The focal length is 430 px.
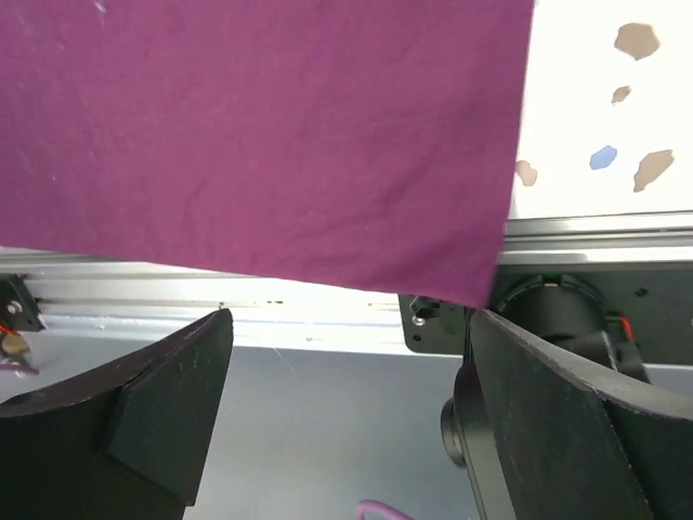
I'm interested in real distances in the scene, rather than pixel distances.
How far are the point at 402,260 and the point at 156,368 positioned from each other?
0.22m

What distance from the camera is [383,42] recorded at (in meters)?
0.23

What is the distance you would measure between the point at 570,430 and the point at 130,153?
0.34 m

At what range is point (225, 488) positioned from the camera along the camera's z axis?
20.76 inches

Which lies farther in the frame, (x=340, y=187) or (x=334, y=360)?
(x=334, y=360)

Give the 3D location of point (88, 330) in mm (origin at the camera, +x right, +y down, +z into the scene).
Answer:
(-287, 69, 454)

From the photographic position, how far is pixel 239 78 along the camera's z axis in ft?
0.88

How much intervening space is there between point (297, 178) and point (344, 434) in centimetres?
25.3

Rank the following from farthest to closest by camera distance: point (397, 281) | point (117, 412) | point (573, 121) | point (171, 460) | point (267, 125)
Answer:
point (397, 281)
point (267, 125)
point (573, 121)
point (171, 460)
point (117, 412)

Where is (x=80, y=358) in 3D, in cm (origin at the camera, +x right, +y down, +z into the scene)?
(-31.6, 10.5, 48.4)

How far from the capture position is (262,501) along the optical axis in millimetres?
517

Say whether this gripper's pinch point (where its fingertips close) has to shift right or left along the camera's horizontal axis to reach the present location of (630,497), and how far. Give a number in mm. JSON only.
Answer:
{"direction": "right", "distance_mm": 45}

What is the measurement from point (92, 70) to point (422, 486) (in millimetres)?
448

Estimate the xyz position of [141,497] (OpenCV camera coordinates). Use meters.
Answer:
(-0.044, 0.047, 0.086)

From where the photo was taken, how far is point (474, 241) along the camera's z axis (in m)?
0.28

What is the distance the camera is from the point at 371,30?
234 mm

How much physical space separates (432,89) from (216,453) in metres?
0.46

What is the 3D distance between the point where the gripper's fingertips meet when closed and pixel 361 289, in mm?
168

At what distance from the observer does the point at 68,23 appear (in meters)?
0.29

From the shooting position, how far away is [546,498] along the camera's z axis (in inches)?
3.64

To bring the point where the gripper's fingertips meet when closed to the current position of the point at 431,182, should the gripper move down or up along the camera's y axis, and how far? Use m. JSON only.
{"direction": "up", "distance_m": 0.070}

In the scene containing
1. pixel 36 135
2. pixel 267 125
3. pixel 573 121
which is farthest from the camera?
pixel 36 135

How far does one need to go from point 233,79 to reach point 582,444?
0.27 metres

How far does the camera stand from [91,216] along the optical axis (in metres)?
0.37

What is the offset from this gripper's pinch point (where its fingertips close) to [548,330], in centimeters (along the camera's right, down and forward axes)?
(10.3, 1.6, 7.3)

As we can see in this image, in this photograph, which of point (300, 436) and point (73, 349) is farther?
point (73, 349)
